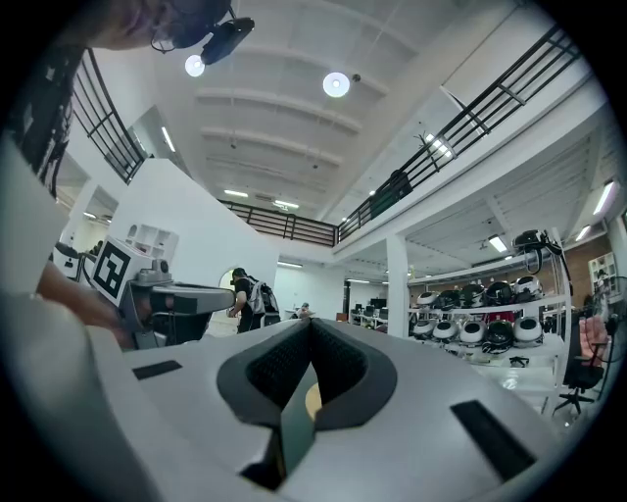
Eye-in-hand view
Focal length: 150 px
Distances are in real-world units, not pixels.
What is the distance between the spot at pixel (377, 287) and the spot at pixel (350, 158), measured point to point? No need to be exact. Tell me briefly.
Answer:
The distance is about 686 centimeters.
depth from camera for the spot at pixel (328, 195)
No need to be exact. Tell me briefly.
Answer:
620 centimeters or so.
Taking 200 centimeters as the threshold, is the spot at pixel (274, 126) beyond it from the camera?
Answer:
Yes.
